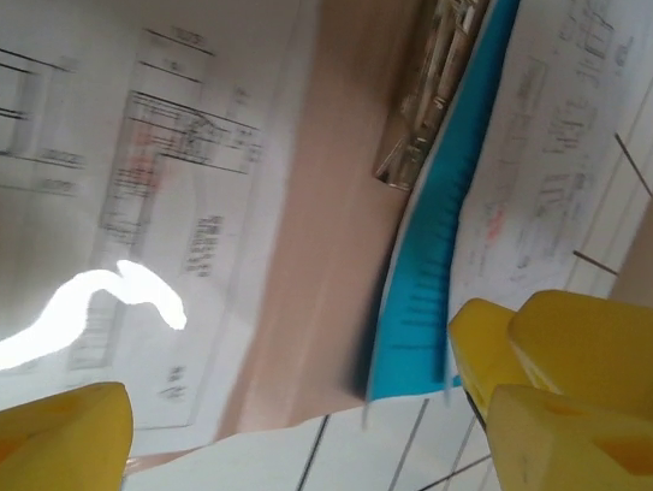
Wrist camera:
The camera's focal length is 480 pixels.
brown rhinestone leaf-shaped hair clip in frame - No
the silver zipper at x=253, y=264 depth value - Not in view
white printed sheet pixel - x=160, y=159
